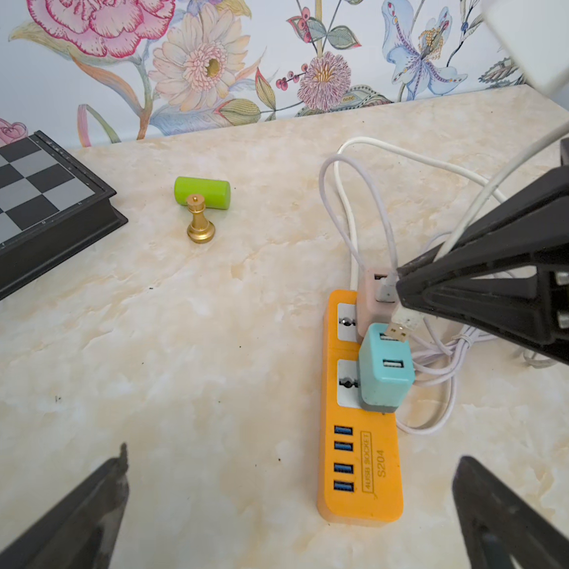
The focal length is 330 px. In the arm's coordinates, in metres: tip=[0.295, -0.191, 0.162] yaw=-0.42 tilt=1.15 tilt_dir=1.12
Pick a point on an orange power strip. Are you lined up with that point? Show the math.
Orange power strip: at (361, 470)
Going straight down, the gripper lands at: (277, 531)
Gap right in the picture ~ 0.051 m
Gap up in the picture ~ 0.026 m
Picture right, in the arm's axes = (cos(yaw), sin(yaw)) = (cos(-0.42), sin(-0.42)) = (0.913, -0.408)
Picture up, in the arm's axes = (-sin(yaw), cos(yaw)) = (0.408, 0.913)
Move = gap right * picture right + gap up * picture up = 0.051 * (0.913, -0.408) + 0.026 * (0.408, 0.913) = (0.057, 0.003) m
Goal = tip + move = (0.295, -0.191) + (0.057, 0.003) = (0.352, -0.188) m
Length of the move = sqrt(0.057**2 + 0.003**2) = 0.057 m
Lined up (within 0.02 m)? 0.057 >= 0.02, so no
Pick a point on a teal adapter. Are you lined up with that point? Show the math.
Teal adapter: at (387, 372)
Going straight down, the gripper lands at: (277, 531)
Gap right in the picture ~ 0.061 m
Gap up in the picture ~ 0.065 m
Picture right, in the arm's axes = (cos(yaw), sin(yaw)) = (cos(-0.42), sin(-0.42)) = (0.913, -0.408)
Picture up, in the arm's axes = (-sin(yaw), cos(yaw)) = (0.408, 0.913)
Move = gap right * picture right + gap up * picture up = 0.061 * (0.913, -0.408) + 0.065 * (0.408, 0.913) = (0.082, 0.034) m
Goal = tip + move = (0.295, -0.191) + (0.082, 0.034) = (0.377, -0.157) m
Length of the move = sqrt(0.082**2 + 0.034**2) = 0.089 m
Lined up (within 0.02 m)? 0.089 >= 0.02, so no
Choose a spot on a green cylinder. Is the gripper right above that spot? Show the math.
Green cylinder: at (215, 190)
Going straight down, the gripper lands at: (277, 531)
Gap right in the picture ~ -0.076 m
Gap up in the picture ~ 0.289 m
Picture right, in the arm's axes = (cos(yaw), sin(yaw)) = (cos(-0.42), sin(-0.42)) = (0.913, -0.408)
Picture up, in the arm's axes = (-sin(yaw), cos(yaw)) = (0.408, 0.913)
Move = gap right * picture right + gap up * picture up = -0.076 * (0.913, -0.408) + 0.289 * (0.408, 0.913) = (0.049, 0.295) m
Goal = tip + move = (0.295, -0.191) + (0.049, 0.295) = (0.344, 0.104) m
Length of the move = sqrt(0.049**2 + 0.295**2) = 0.299 m
Lined up (within 0.02 m)? 0.299 >= 0.02, so no
